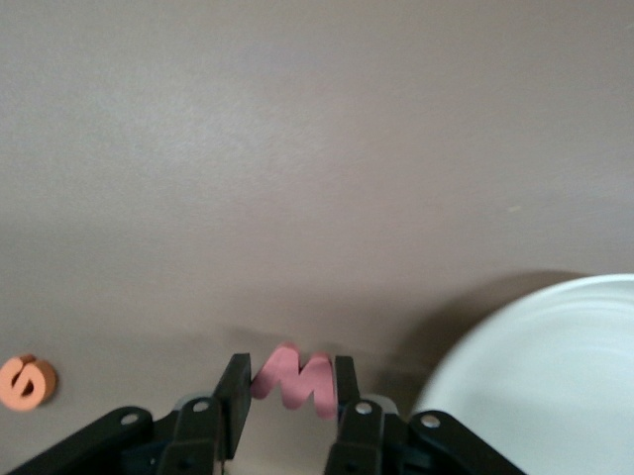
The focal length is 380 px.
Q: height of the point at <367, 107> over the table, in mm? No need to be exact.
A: About 0 millimeters
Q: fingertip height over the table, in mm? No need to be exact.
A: About 34 millimeters
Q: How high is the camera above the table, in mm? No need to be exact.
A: About 196 millimeters
